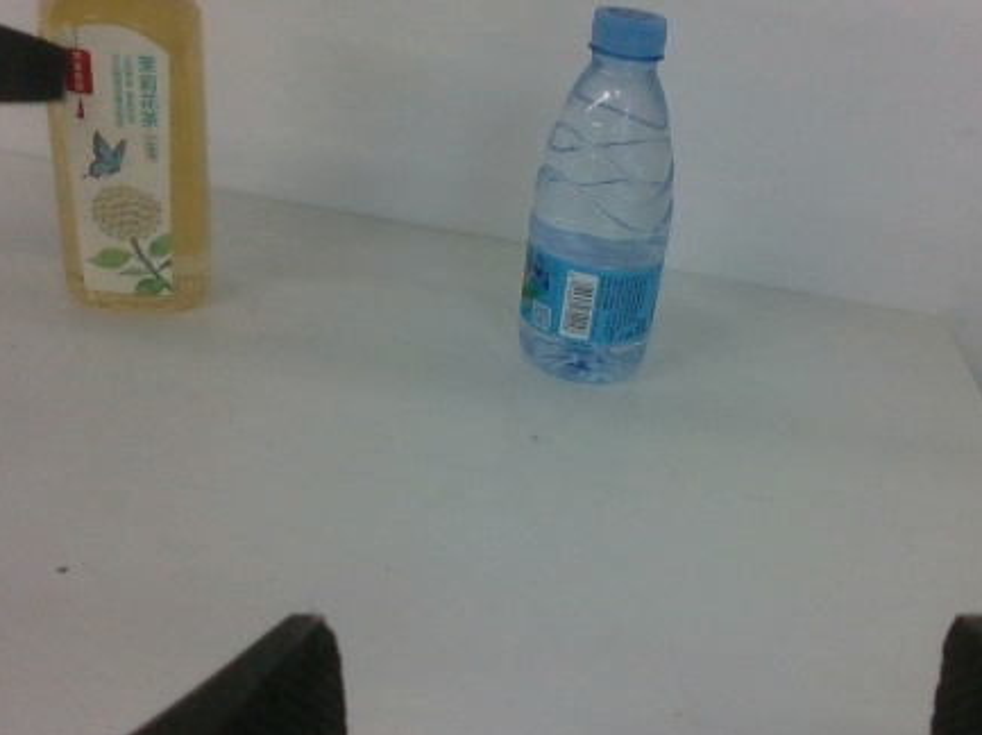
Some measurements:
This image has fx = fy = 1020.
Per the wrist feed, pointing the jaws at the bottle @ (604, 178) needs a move up.
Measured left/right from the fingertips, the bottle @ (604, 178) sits 0.1 in left.
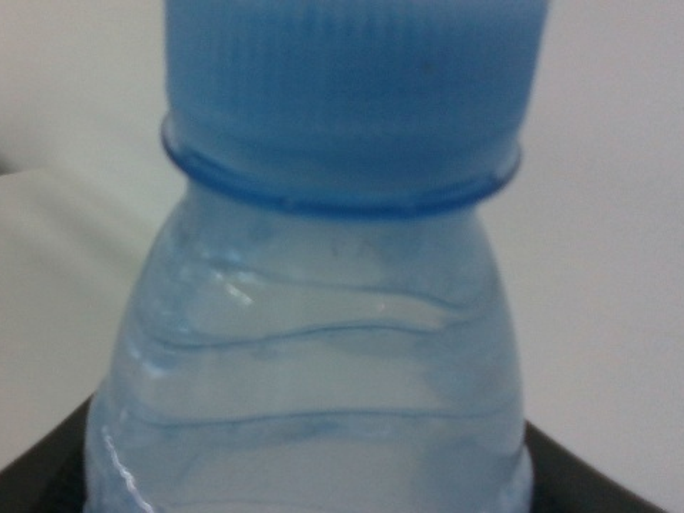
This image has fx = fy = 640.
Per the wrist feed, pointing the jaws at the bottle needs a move down.
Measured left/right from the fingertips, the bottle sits 0.6 in right.
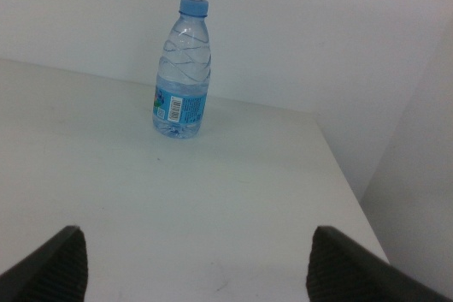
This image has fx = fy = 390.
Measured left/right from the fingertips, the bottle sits 0.1 in left.
